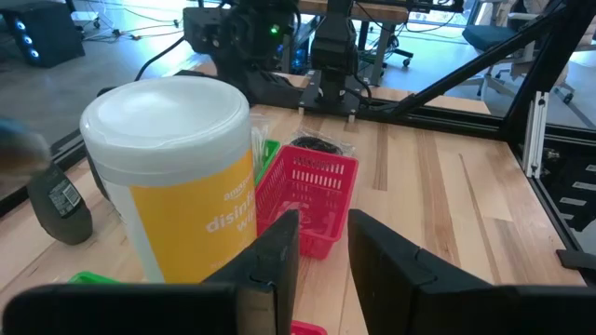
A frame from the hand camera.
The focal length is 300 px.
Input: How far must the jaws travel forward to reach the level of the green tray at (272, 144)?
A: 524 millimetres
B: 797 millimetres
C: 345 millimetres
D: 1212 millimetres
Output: C
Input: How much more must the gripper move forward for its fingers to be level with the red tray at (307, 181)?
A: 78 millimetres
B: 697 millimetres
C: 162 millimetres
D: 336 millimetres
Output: D
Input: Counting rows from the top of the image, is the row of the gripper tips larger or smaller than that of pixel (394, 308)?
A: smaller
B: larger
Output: A
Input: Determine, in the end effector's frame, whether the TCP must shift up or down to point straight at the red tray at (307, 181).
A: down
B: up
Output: A
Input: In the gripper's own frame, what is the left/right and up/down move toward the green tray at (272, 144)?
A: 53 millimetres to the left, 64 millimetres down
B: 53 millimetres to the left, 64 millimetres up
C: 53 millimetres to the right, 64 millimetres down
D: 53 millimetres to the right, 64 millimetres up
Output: A
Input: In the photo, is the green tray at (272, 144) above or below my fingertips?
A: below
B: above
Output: B
